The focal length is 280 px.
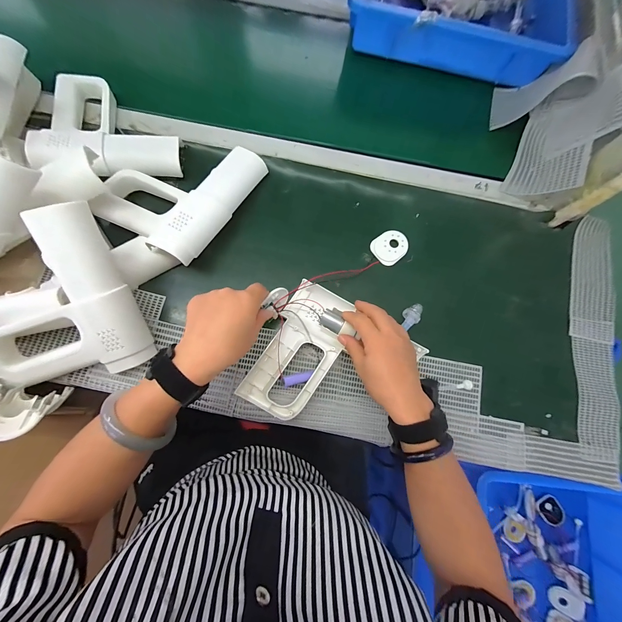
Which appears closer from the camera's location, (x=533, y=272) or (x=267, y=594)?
(x=267, y=594)

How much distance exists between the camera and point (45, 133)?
40.6 cm

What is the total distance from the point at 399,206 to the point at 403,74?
0.321m

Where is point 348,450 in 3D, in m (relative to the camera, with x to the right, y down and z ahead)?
(0.071, 0.259, 0.523)

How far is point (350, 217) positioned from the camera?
1.552 ft

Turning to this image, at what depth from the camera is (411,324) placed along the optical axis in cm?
39.3

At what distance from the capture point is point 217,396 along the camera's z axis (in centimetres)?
38.6

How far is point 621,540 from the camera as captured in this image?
555mm

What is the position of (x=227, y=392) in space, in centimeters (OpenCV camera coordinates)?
(-11.6, 11.4, 39.1)

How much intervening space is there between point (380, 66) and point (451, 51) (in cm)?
13.5

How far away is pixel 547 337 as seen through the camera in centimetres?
43.0

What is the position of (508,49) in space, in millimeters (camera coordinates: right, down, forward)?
(329, -437, 468)

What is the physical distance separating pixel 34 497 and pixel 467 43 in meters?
0.823

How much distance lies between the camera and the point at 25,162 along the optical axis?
399mm

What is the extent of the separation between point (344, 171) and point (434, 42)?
0.273m

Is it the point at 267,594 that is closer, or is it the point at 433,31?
the point at 267,594

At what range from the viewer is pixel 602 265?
0.450 metres

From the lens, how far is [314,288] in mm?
418

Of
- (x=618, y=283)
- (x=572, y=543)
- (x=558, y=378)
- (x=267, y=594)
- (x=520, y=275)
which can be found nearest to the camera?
(x=267, y=594)

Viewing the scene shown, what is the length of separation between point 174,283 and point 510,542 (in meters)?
0.863

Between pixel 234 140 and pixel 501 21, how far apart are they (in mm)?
586

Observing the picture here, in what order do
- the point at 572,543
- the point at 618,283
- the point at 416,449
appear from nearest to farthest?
the point at 416,449 → the point at 572,543 → the point at 618,283

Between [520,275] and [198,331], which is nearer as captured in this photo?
[198,331]
